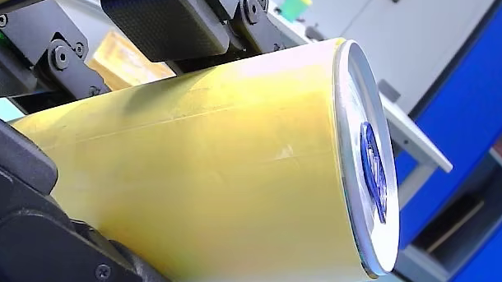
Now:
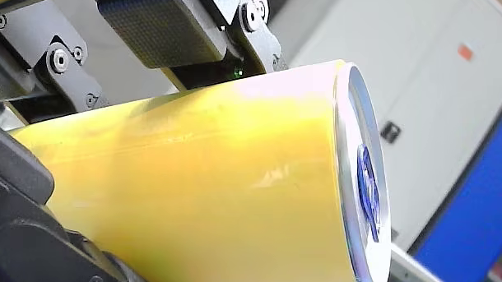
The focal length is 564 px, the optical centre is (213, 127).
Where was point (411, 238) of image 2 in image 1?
[413, 102]
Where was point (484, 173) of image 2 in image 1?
[487, 47]
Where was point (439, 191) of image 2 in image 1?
[441, 57]
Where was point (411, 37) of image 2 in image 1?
out of view
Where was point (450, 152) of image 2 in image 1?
[454, 20]
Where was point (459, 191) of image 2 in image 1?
[462, 60]
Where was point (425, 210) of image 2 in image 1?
[428, 75]
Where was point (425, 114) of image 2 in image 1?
out of view
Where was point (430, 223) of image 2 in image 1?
[432, 88]
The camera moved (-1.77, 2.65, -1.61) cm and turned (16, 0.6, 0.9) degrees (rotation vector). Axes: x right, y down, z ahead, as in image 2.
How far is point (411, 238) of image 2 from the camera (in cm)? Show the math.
In image 1: (413, 102)
Lens distortion: too large to triangulate
Depth ~ 221.7 cm
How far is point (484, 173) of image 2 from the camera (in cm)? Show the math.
In image 1: (487, 47)
Lens distortion: too large to triangulate
Depth ~ 217.4 cm
